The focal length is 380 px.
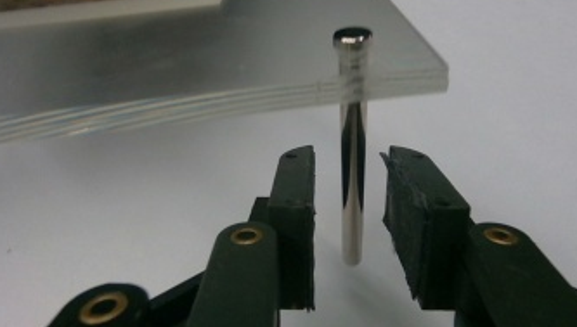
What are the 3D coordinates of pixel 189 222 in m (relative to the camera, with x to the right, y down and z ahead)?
(-0.038, 0.023, 0.151)

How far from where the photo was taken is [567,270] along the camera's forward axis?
11.7 centimetres

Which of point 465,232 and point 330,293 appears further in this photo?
point 330,293

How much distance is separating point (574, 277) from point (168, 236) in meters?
0.142

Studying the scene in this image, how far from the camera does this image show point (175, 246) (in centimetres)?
14.5

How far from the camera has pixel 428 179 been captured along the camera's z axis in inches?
3.10

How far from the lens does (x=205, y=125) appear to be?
18.4 centimetres

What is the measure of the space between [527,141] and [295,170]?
0.118m

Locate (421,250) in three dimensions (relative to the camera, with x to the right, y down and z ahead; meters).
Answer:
(0.026, 0.017, 0.073)

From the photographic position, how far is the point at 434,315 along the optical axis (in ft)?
0.379

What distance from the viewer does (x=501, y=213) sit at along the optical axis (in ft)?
0.434

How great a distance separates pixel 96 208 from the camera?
6.37 inches

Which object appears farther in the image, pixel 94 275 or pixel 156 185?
pixel 156 185

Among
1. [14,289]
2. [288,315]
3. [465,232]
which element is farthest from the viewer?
[14,289]

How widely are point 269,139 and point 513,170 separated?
103mm

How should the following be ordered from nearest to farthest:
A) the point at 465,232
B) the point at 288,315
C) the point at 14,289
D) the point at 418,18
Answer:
1. the point at 465,232
2. the point at 288,315
3. the point at 14,289
4. the point at 418,18

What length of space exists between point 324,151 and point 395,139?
0.103 ft

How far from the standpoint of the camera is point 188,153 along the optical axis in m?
0.174

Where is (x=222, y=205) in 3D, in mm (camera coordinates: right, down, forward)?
(-26, 16, 153)

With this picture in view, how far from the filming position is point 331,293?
125 mm

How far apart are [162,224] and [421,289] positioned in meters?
0.108

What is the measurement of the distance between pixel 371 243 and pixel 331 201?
23mm

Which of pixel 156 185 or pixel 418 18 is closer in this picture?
pixel 156 185
